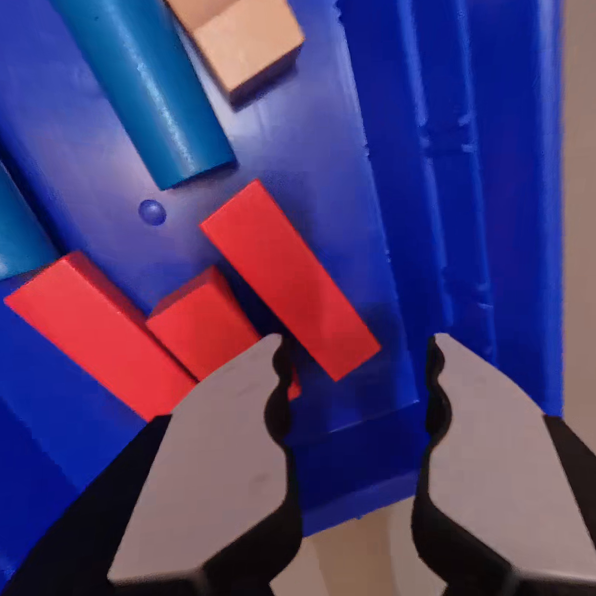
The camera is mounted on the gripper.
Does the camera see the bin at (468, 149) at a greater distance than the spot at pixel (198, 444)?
Yes
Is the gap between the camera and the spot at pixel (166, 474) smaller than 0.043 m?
No
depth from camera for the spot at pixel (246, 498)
6.9 cm
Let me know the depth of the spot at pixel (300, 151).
18.2 cm
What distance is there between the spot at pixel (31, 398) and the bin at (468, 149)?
20.2 cm
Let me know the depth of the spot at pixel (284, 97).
17.7 cm
